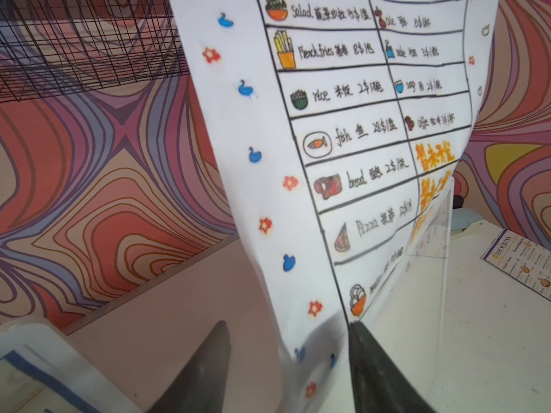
From where the picture was taken, the surface at (x=539, y=55) is about 418 millimeters away.
The distance between the lens and the surface at (x=291, y=230) is 93 millimeters.
The z-distance from the camera to the surface at (x=424, y=221) is 138 millimeters.
The estimated depth of the surface at (x=320, y=351) from the camera is 98 millimeters.
The distance from the camera to the surface at (x=445, y=399) is 317 millimeters.
distance from the surface at (x=424, y=221) to the surface at (x=320, y=351) is roughly 97 millimeters
